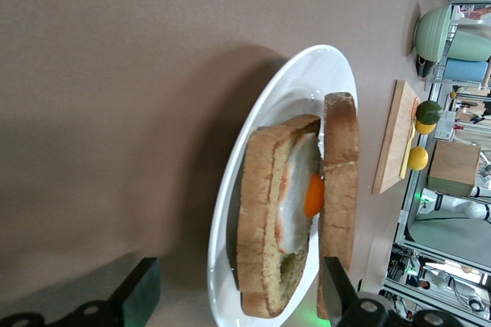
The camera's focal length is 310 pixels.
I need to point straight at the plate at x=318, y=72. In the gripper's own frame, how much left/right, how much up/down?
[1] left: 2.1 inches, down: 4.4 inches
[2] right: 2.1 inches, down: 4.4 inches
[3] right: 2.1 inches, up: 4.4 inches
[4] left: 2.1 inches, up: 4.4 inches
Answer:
[3]
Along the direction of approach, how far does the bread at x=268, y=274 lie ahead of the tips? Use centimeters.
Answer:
1.8 centimeters
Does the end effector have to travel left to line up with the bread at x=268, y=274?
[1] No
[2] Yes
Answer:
[1]
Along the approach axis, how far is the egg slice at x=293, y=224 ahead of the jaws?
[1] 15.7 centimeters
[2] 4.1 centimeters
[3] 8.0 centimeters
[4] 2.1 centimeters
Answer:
[2]
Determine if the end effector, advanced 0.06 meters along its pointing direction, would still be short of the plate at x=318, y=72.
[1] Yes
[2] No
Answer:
[1]
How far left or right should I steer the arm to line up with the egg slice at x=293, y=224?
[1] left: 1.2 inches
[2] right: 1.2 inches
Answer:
[2]
